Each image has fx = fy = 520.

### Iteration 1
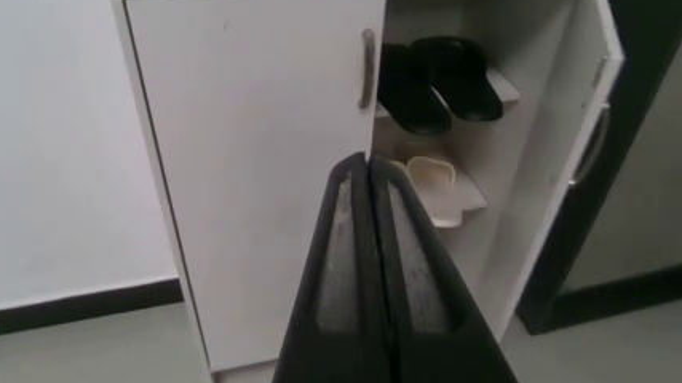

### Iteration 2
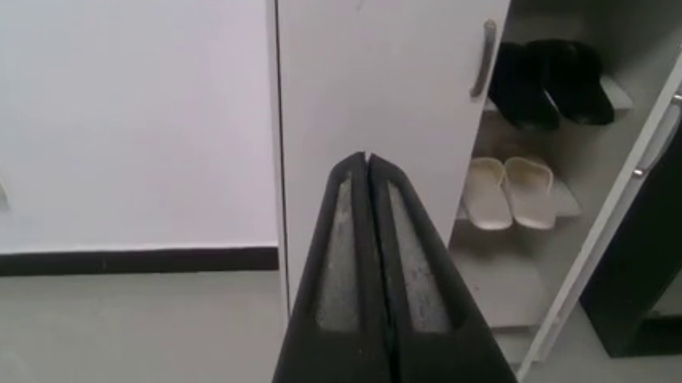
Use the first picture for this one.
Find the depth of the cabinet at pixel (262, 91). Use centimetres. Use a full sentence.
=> Relative to the camera, the cabinet at pixel (262, 91) sits at a depth of 55.1 centimeters.
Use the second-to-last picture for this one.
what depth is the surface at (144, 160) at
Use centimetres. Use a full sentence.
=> The estimated depth of the surface at (144, 160) from the camera is 90.0 centimeters.
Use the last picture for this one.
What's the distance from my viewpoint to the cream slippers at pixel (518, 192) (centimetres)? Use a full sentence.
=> Along the camera's viewing axis, the cream slippers at pixel (518, 192) are 91.8 centimeters out.
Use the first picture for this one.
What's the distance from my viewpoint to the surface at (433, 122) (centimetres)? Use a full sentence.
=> The surface at (433, 122) is at a depth of 68.4 centimeters.
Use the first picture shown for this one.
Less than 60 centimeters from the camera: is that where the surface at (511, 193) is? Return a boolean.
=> False
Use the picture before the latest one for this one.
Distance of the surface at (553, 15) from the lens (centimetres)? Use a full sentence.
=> The surface at (553, 15) is at a depth of 67.0 centimeters.
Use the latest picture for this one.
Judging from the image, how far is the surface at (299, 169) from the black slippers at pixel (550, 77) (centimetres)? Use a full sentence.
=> Measured in 3D, the distance from the surface at (299, 169) to the black slippers at pixel (550, 77) is 40.1 centimeters.
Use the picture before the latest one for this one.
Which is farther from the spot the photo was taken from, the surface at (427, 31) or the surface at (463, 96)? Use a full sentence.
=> When the surface at (427, 31) and the surface at (463, 96) are compared by camera distance, the farther is the surface at (427, 31).
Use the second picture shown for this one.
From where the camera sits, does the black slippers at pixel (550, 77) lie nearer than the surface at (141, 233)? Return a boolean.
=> True
